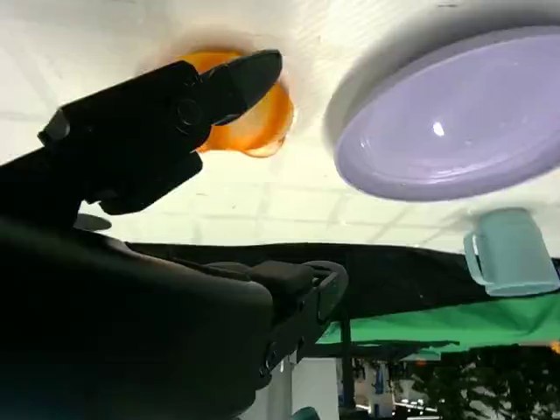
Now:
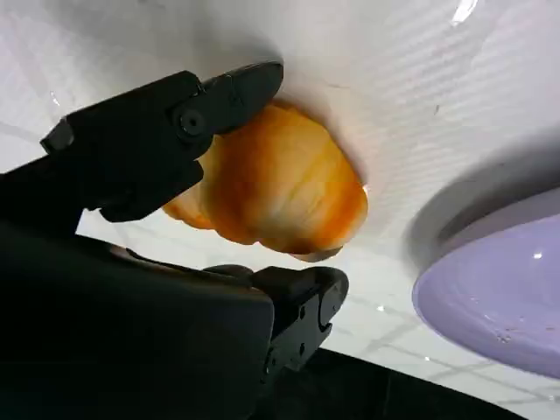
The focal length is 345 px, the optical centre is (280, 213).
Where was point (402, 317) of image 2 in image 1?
[339, 192]
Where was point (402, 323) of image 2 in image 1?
[339, 198]
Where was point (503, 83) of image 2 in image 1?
[348, 17]
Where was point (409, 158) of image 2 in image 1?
[310, 72]
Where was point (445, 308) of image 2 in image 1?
[359, 171]
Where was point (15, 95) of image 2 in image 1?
[7, 86]
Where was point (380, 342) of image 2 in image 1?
[329, 221]
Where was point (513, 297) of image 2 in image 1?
[398, 152]
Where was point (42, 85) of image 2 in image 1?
[34, 73]
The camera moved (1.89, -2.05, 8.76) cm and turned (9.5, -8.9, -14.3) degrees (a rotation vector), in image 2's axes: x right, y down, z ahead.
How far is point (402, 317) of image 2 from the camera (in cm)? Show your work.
Match in image 1: (339, 192)
Lens distortion: small
Corrected for the turn = (339, 192) rotated by (-9.5, 8.9, 14.3) degrees = (393, 272)
Parallax in y = 272 − 317 = -45 px
Pixels from centre = 272 − 213 = 59 px
Depth = (focal length × move down − pixels from centre × move ahead) ÷ parallax = (345 × (-2.05) − 59 × 8.76) ÷ (-45) = (-707.25 − 516.84) ÷ (-45) = -1224.09 ÷ (-45) = 27.2 cm
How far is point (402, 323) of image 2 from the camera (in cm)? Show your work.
Match in image 1: (339, 198)
Lens distortion: small
Corrected for the turn = (339, 198) rotated by (-9.5, 8.9, 14.3) degrees = (391, 278)
Parallax in y = 278 − 323 = -45 px
Pixels from centre = 278 − 213 = 65 px
Depth = (focal length × move down − pixels from centre × move ahead) ÷ parallax = (345 × (-2.05) − 65 × 8.76) ÷ (-45) = (-707.25 − 569.4) ÷ (-45) = -1276.65 ÷ (-45) = 28.4 cm
